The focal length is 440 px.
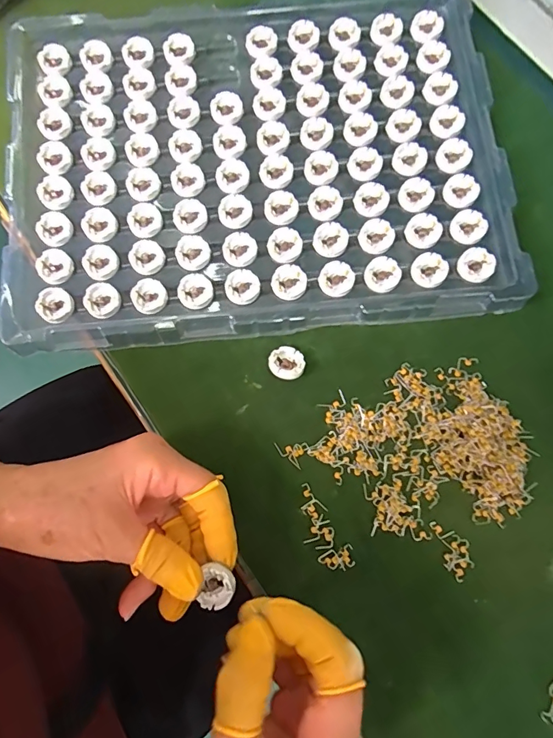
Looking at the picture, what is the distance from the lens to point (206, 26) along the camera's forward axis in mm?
339

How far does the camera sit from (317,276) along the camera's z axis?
29.9 centimetres

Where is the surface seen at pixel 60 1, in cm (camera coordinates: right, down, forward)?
(-17.9, -30.2, 36.7)

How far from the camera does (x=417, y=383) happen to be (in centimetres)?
29.1

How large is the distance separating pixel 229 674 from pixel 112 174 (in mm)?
317

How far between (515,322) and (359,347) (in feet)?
0.345

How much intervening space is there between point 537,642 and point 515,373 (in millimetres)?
161

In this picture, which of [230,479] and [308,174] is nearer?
[230,479]

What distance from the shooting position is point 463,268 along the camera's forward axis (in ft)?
0.993

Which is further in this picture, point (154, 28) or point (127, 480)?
point (154, 28)

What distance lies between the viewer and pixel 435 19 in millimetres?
346

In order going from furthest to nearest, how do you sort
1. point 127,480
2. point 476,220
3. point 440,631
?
point 476,220 > point 440,631 > point 127,480

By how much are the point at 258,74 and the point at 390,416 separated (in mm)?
269

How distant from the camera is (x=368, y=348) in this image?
0.298 meters

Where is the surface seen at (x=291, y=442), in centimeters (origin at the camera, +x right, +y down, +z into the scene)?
(0.9, 4.8, 28.3)

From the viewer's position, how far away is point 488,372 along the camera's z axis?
0.295m

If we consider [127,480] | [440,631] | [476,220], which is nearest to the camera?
[127,480]

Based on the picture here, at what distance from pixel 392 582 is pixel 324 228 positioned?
23.1 cm

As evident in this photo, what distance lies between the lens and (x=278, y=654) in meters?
0.221

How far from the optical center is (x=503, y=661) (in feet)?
0.836

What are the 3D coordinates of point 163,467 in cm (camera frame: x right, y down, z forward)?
(-5.9, 5.1, 22.6)

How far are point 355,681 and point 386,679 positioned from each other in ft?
0.280

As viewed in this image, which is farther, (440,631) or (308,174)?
(308,174)
